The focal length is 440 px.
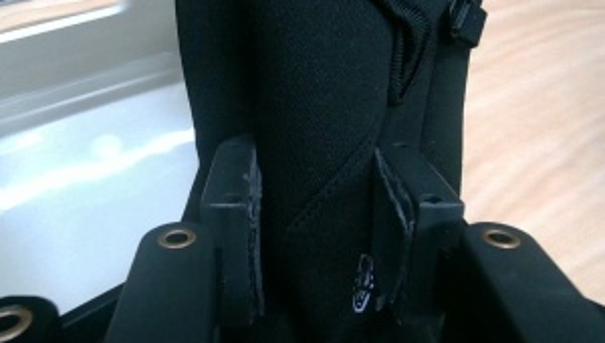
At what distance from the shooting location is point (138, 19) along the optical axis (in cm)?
25.9

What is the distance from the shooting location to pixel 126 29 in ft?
0.857

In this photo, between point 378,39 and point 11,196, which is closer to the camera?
point 378,39

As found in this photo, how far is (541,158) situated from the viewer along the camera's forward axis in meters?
0.368

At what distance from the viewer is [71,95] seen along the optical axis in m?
0.273

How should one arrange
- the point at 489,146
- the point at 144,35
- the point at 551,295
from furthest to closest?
the point at 489,146 → the point at 144,35 → the point at 551,295

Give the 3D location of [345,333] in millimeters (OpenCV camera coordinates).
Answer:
(9, 36, 97)

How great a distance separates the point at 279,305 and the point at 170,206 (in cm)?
18.7

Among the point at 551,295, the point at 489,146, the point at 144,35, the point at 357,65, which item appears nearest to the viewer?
the point at 551,295

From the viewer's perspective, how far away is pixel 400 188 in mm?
84

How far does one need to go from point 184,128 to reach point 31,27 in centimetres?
10.2

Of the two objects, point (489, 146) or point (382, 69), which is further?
point (489, 146)

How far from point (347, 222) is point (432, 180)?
0.066ft

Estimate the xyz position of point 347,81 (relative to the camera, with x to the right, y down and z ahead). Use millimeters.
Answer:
(9, -18, 88)

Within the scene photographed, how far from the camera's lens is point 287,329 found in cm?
9.7

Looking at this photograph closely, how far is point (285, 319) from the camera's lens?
0.320ft

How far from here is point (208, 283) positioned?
2.44 inches

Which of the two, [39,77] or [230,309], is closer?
[230,309]

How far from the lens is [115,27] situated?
0.255 metres

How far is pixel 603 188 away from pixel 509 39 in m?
0.152

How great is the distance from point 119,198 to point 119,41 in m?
0.098

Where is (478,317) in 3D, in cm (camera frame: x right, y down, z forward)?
(2.6, 2.2, 6.5)

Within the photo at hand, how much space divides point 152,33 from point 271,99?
22.2 centimetres
